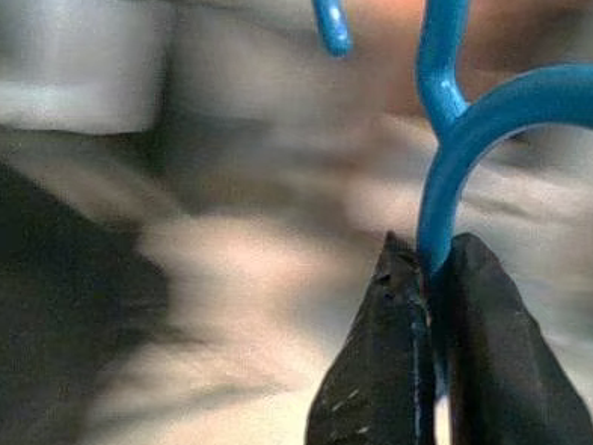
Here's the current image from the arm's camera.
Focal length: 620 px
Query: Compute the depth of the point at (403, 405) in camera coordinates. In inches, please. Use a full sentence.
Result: The range from the camera to the point at (403, 405) is 2.5 inches.
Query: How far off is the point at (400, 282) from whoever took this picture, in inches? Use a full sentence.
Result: The estimated depth of the point at (400, 282) from the camera is 3.3 inches.
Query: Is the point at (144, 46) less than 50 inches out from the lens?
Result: yes
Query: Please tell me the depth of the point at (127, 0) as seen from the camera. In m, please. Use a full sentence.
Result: Along the camera's viewing axis, the point at (127, 0) is 0.912 meters out.
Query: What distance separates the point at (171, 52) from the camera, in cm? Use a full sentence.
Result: The point at (171, 52) is at a depth of 92.1 centimeters.
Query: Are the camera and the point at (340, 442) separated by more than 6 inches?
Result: no
